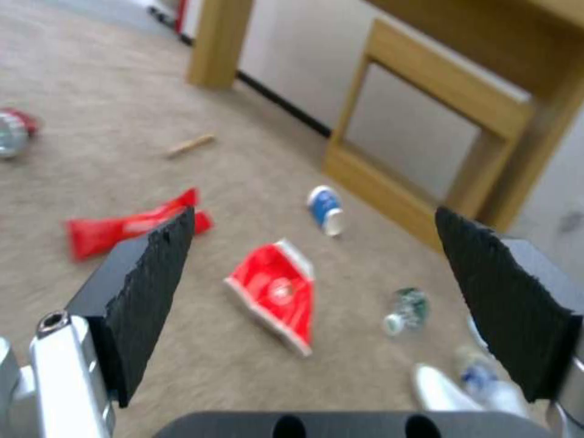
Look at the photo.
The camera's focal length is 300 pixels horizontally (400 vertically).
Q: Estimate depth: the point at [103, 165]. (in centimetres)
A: ~62.5 cm
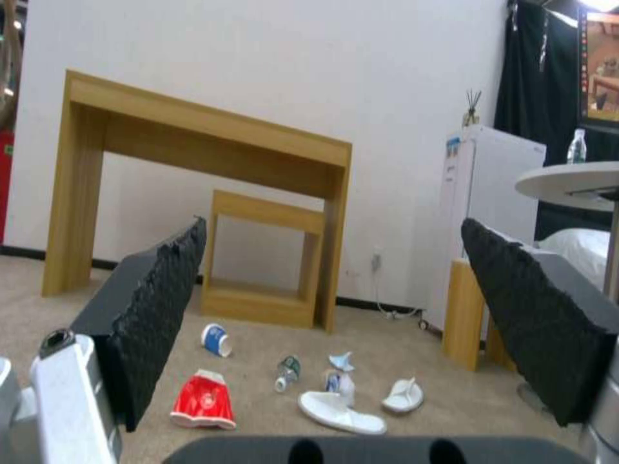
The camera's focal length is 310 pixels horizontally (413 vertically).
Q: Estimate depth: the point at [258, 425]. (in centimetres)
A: ~86.3 cm
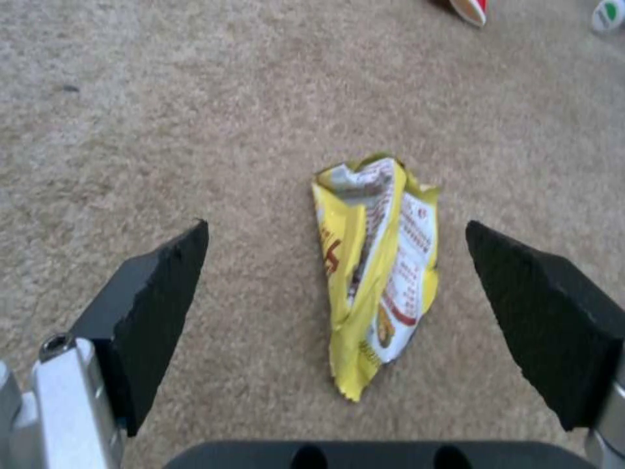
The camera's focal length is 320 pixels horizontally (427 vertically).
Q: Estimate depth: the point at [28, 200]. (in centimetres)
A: ~16.7 cm
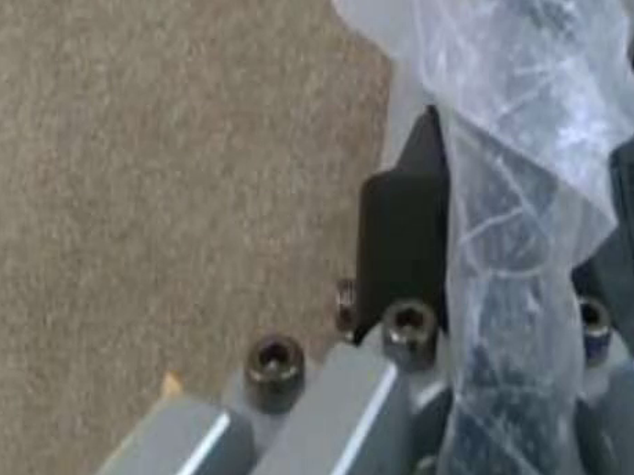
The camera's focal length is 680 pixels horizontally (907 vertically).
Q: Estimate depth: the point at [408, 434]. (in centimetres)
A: ~9.7 cm
